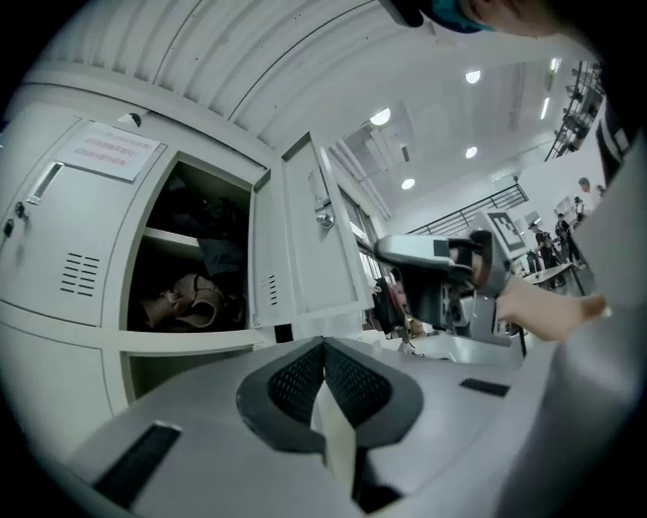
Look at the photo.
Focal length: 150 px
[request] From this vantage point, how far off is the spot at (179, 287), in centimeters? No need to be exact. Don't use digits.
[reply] twenty-seven centimetres
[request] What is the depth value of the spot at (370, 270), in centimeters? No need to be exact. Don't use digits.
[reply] three hundred forty-six centimetres
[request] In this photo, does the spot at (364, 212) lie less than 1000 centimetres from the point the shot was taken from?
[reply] yes
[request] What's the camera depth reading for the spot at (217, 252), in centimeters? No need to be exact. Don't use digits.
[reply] twenty-nine centimetres
